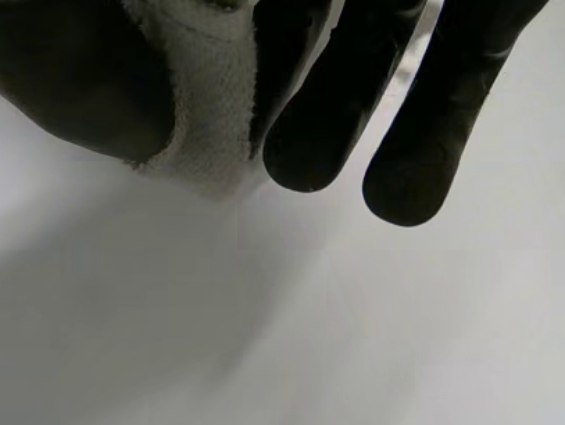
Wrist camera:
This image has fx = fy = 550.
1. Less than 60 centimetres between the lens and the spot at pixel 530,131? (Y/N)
Y.
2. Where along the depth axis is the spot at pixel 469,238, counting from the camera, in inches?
The depth is 13.1 inches.
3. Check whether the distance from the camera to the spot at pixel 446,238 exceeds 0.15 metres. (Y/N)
Y.
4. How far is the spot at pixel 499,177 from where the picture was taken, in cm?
37.1 centimetres or so.
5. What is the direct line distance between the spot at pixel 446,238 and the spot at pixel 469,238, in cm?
My estimate is 2.0 centimetres.
